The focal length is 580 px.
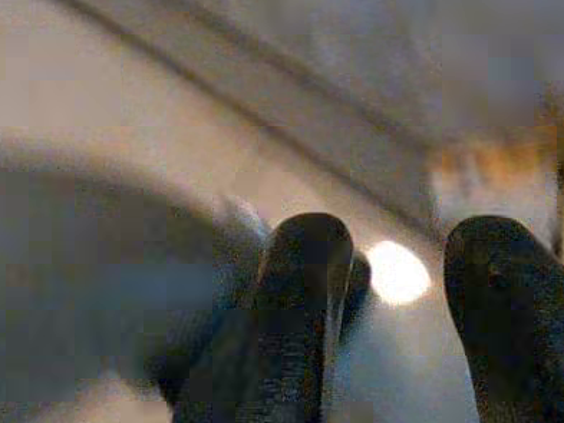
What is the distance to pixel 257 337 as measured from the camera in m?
0.065

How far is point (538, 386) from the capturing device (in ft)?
0.199

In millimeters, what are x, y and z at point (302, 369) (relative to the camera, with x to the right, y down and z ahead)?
(2, 17, 64)

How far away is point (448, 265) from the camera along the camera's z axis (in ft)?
0.323

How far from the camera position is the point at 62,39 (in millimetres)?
839

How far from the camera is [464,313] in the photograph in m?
0.090

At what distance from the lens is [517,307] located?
69 millimetres

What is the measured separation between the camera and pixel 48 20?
0.857 metres

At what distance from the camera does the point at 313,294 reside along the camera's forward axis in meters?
0.073

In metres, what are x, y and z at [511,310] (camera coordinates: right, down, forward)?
(0.028, 0.012, 0.070)

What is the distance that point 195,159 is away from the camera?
0.695 meters

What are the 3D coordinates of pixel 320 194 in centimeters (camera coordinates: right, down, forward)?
(4.4, -1.8, 63.4)

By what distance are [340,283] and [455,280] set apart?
0.91 inches
